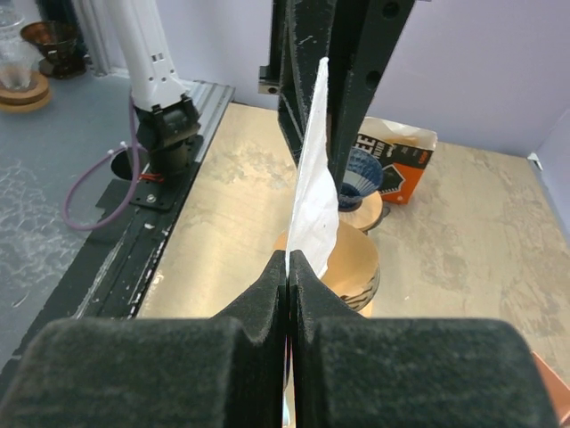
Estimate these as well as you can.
I'd like the distance from the camera to point <26, 161>. I need it in centimeters. Just the number. Answer: 60
Distance of point <455, 132> from the lens? I need it in centimeters. Just the number. Answer: 83
Point <434, 214> to point <550, 313>, how far? I need it in centimeters. Just the number. Answer: 24
How far away does point <232, 267> sit from the point where this was shot? I need it in centimeters. Just the number. Answer: 53
Which sits further from the lens, point <171, 250> or point <498, 136>? Answer: point <498, 136>
What's the camera depth reading for point <550, 313>? I need it in centimeters. Just the number. Answer: 55
camera to point <434, 214> distance pls
I need it in centimeters. Just the number. Answer: 65
